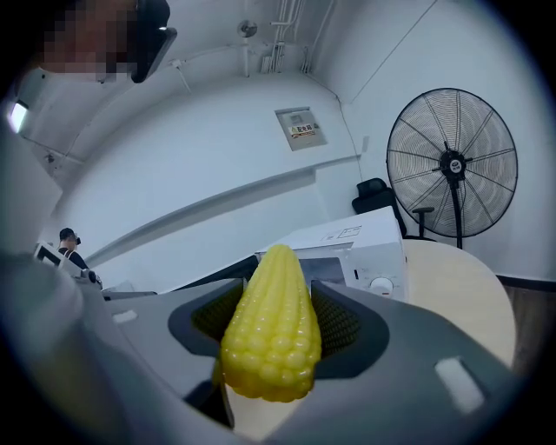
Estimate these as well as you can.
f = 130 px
| proximity winner pixel (238, 149) vs the corn | the corn |
| range to the microwave | 23 centimeters |
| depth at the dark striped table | can't see any dark striped table |
